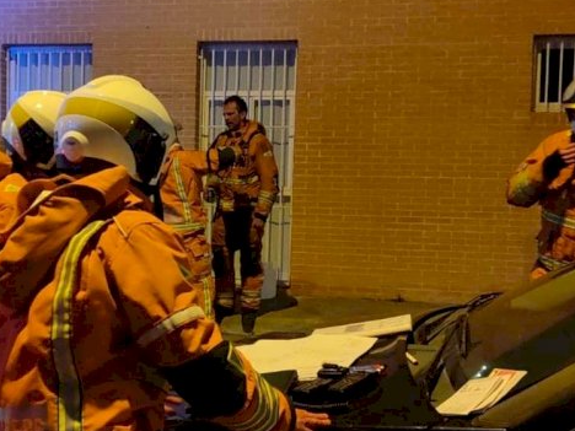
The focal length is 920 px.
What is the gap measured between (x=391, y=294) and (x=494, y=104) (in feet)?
6.79

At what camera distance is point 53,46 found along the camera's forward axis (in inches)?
384

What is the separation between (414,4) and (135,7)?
2.85 m

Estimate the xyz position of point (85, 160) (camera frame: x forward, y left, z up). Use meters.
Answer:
(2.20, 0.48, 0.13)

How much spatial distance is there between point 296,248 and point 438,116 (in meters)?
1.92

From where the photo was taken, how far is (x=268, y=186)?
7.84 meters

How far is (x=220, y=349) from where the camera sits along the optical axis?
2033 mm

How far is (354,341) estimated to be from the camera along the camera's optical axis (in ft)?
9.98

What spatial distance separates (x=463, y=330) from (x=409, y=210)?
5906 mm

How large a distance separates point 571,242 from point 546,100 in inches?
179

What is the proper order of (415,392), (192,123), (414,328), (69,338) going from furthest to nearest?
1. (192,123)
2. (414,328)
3. (415,392)
4. (69,338)

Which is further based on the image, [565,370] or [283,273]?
[283,273]

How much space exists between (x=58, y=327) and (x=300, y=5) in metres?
7.36

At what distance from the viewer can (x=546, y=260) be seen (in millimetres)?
4448

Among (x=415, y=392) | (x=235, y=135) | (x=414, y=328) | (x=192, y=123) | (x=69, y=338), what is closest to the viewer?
(x=69, y=338)

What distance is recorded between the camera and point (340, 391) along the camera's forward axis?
2395 millimetres

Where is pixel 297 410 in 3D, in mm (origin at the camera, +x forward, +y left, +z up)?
(2275, -26, -484)

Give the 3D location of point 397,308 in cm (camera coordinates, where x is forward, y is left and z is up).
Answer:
(856, -103, -87)

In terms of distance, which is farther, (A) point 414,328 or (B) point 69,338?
(A) point 414,328

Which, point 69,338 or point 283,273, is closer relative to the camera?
point 69,338

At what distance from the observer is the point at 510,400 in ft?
7.20

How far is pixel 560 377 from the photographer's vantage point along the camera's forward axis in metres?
2.16

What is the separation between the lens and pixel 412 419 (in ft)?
7.33
